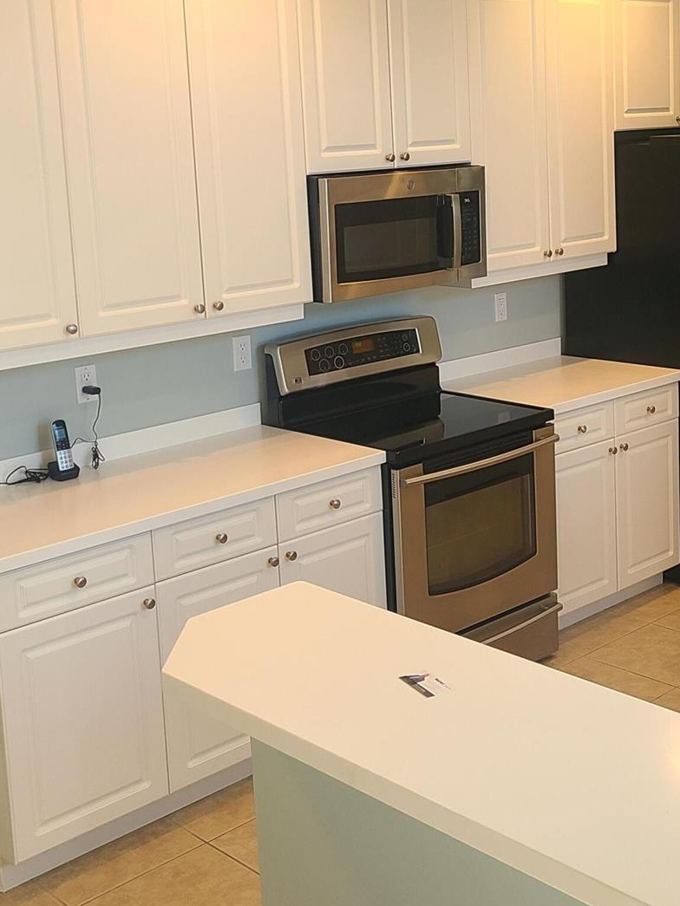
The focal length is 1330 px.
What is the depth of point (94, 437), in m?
4.04
